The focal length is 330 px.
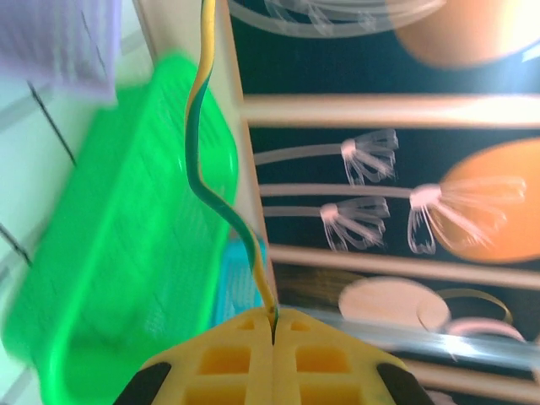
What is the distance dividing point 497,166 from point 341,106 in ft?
0.838

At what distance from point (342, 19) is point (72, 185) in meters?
0.373

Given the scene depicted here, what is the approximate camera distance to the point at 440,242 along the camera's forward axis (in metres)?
0.631

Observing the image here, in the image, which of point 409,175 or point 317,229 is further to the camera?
point 317,229

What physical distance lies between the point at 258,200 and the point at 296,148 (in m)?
0.148

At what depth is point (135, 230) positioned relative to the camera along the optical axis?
0.458m

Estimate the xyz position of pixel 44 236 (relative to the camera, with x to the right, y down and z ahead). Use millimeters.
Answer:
(-215, 31, 318)

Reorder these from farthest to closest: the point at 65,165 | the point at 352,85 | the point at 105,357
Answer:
the point at 352,85, the point at 105,357, the point at 65,165

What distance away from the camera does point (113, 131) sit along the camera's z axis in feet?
1.094

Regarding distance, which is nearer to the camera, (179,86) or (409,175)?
(179,86)

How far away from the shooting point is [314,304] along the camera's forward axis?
87.4 cm

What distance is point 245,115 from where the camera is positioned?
0.544 metres

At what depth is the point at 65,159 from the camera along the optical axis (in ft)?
1.124

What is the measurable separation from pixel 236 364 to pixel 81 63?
318mm

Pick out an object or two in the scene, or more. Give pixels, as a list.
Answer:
- yellow-green cable (191,153)

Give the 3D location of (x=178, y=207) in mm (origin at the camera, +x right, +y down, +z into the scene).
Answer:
(-145, 4, 538)

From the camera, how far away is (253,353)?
6.9cm

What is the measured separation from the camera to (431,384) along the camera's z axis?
76.5cm
